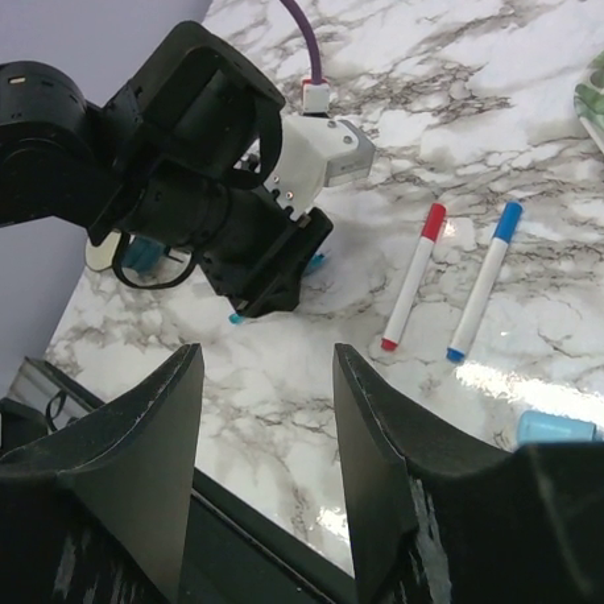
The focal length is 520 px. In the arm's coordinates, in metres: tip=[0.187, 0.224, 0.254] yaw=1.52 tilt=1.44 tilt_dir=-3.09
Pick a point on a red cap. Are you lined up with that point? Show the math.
Red cap: pixel (435, 218)
Going straight down, the gripper lands at: (517, 478)
Error right in the image: about -0.013 m
Error up in the image: about 0.197 m
Image right, in the arm's axes = (cos(yaw), sin(yaw)) = (cos(1.52), sin(1.52)) = (0.051, 0.999)
Image up, in the arm's axes = (-sin(yaw), cos(yaw)) = (-0.999, 0.051)
Move = error right * image right + error up * image up = -0.013 * (0.051, 0.999) + 0.197 * (-0.999, 0.051) = (-0.197, -0.003) m
New position = tip + move = (0.187, 0.224) + (-0.197, -0.003) = (-0.010, 0.221) m
Distance to move = sqrt((-0.197)^2 + (-0.003)^2) = 0.197 m
Lined up (within 0.02 m)? 0.197 >= 0.02, so no
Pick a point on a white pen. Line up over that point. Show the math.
White pen: pixel (474, 313)
Going straight down, the gripper lands at: (517, 478)
Error right in the image: about -0.001 m
Error up in the image: about 0.109 m
Image right, in the arm's axes = (cos(yaw), sin(yaw)) = (cos(1.52), sin(1.52)) = (0.051, 0.999)
Image up, in the arm's axes = (-sin(yaw), cos(yaw)) = (-0.999, 0.051)
Move = error right * image right + error up * image up = -0.001 * (0.051, 0.999) + 0.109 * (-0.999, 0.051) = (-0.109, 0.005) m
New position = tip + move = (0.187, 0.224) + (-0.109, 0.005) = (0.078, 0.229) m
Distance to move = sqrt((-0.109)^2 + 0.005^2) = 0.109 m
Lined up before moving (within 0.02 m)? 0.109 >= 0.02, so no
